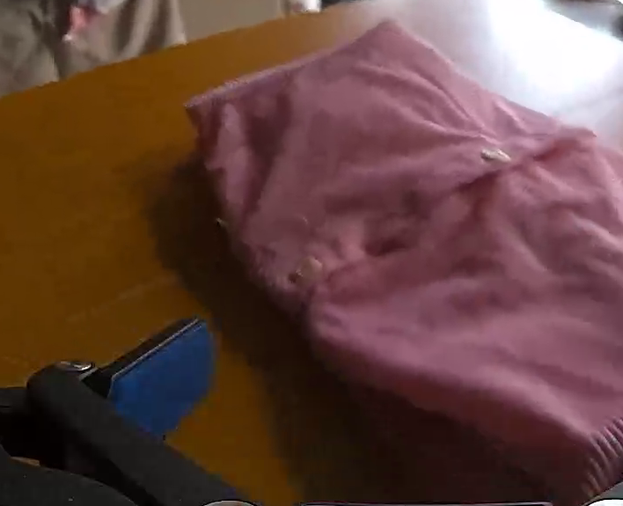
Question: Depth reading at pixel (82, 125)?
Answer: About 443 millimetres

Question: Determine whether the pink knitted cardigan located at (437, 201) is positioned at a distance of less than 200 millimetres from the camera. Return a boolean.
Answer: False

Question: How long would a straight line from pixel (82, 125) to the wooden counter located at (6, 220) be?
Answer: About 110 millimetres

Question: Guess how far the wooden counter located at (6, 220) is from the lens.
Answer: About 361 millimetres

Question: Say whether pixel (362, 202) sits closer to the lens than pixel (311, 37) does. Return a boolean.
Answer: True

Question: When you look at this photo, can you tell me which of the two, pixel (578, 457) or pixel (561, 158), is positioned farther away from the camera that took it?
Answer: Pixel (561, 158)

